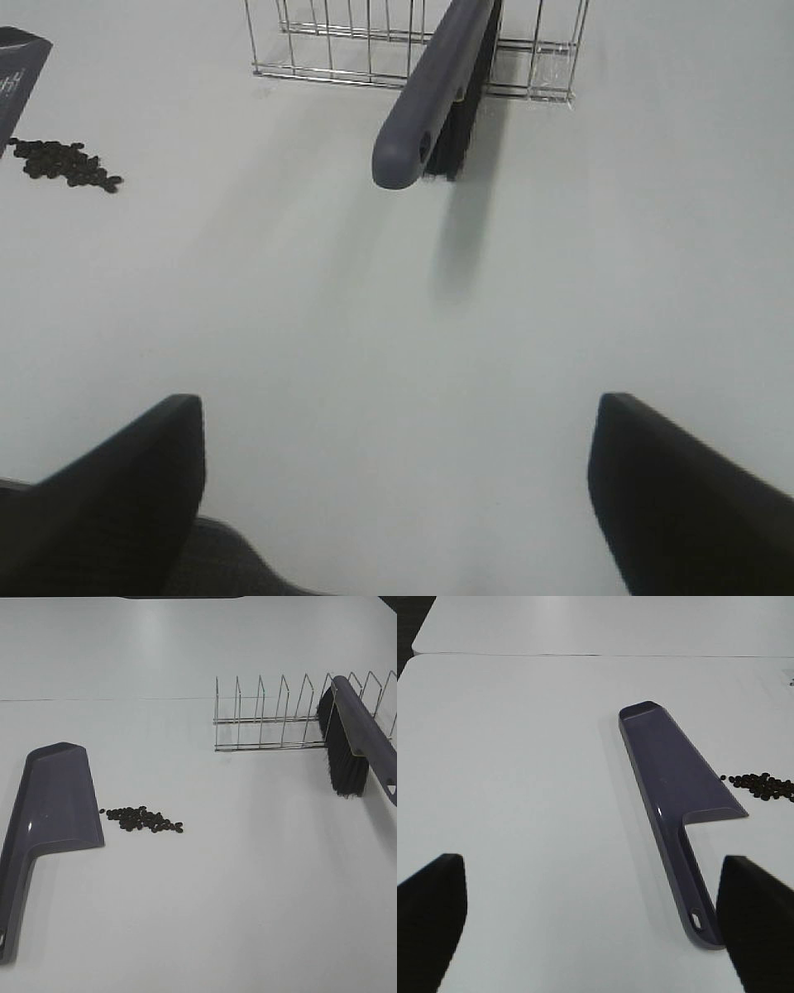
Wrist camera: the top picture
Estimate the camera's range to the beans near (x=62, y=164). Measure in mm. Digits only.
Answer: 504
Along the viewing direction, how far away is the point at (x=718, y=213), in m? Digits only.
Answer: 0.469
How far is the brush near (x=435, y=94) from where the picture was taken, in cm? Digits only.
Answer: 37.8
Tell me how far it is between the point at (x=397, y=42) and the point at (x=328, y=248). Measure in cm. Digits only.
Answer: 24.2
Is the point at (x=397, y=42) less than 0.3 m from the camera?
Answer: no
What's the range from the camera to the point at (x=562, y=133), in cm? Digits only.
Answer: 52.4
